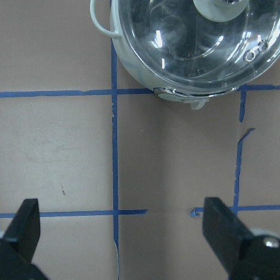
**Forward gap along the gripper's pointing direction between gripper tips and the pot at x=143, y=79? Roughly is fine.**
11 in

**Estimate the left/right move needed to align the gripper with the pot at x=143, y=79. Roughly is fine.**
right 2 in

